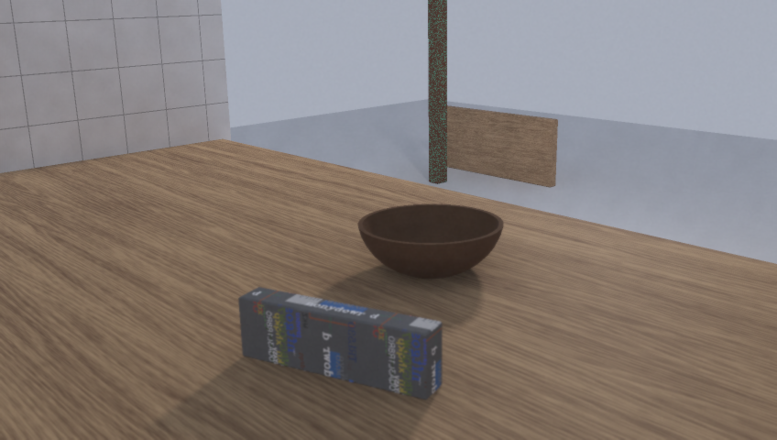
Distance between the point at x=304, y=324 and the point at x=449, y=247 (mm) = 129 mm
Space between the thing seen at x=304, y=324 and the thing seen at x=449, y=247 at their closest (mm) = 100 mm
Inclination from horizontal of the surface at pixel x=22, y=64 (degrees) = 90 degrees
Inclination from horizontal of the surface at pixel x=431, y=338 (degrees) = 89 degrees
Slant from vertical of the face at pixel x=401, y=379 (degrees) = 0 degrees
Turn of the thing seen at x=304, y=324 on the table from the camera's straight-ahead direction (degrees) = 61 degrees
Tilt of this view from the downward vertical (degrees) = 74 degrees
